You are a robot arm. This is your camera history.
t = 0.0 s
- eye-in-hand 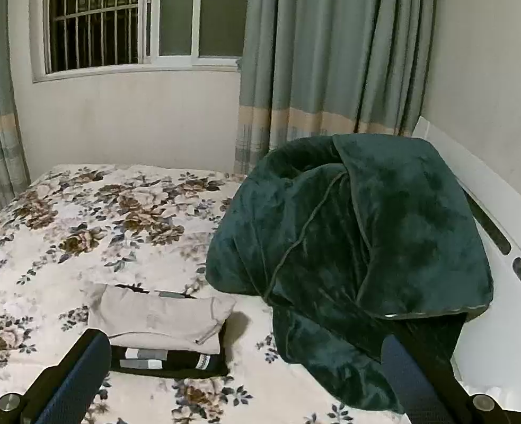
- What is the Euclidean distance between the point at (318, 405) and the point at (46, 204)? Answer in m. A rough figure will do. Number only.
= 1.3
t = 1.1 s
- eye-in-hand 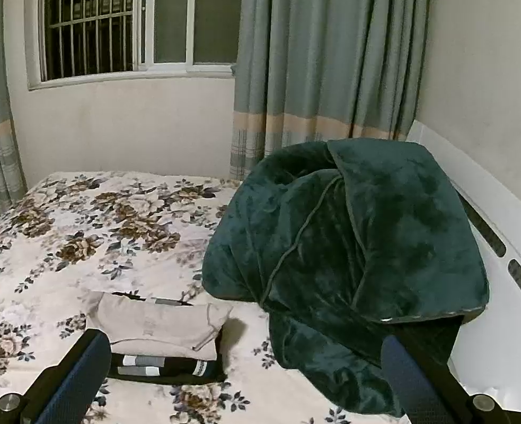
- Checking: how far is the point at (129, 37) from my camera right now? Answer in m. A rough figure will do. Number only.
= 1.6
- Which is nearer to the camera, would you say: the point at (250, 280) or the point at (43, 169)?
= point at (250, 280)
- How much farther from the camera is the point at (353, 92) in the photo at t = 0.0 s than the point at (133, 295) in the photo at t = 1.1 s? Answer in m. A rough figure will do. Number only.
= 0.5
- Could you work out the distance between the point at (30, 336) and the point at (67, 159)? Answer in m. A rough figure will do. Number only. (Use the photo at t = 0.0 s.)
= 1.5
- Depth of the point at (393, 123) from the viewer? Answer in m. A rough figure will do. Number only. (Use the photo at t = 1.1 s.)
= 1.5
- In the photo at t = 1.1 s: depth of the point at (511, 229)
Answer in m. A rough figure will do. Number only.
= 0.7
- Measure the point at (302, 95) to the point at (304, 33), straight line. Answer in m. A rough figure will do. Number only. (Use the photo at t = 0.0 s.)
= 0.3
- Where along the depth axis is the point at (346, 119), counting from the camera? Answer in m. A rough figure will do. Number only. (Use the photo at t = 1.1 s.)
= 1.5
